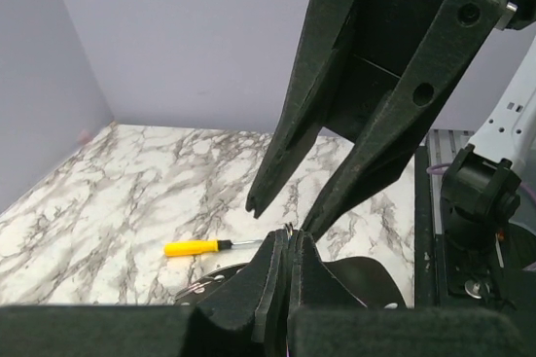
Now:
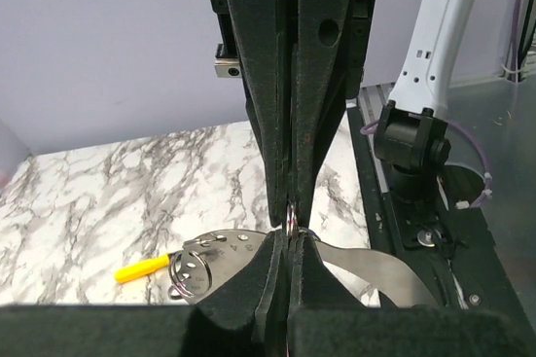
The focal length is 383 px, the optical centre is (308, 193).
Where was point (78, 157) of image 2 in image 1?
[154, 133]
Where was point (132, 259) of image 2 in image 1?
[183, 237]
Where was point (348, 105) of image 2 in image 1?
[420, 144]
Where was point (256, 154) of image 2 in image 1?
[318, 168]
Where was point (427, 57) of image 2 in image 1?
[518, 111]
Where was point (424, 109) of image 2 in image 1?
[503, 159]
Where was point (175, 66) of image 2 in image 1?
[263, 71]
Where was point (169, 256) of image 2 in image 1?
[218, 242]
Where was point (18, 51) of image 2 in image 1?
[132, 29]
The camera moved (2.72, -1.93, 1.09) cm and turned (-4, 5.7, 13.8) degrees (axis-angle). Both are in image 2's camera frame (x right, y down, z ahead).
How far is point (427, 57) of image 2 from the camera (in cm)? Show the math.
Match in image 1: (518, 111)
Lens distortion: small
Without the rotation = (518, 111) rotated by (4, -5.7, -13.8) degrees = (447, 45)
Disparity in x = 447 − 427 = 20 px
Pixels from centre = 447 − 308 = 139 px
Depth = (focal length × move right − pixels from centre × move ahead) / disparity = (383 × 2.72 − 139 × 1.09) / 20 = (1041.76 − 151.51) / 20 = 890.25 / 20 = 44.5 cm
